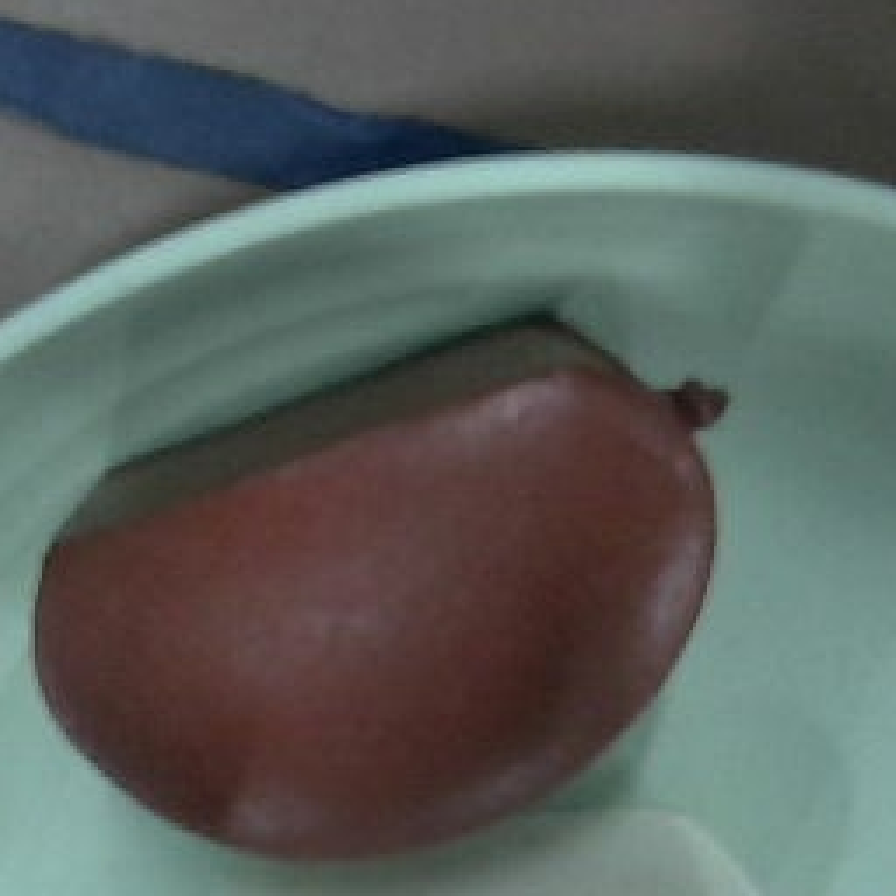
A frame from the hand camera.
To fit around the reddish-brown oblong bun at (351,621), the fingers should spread 4 cm.
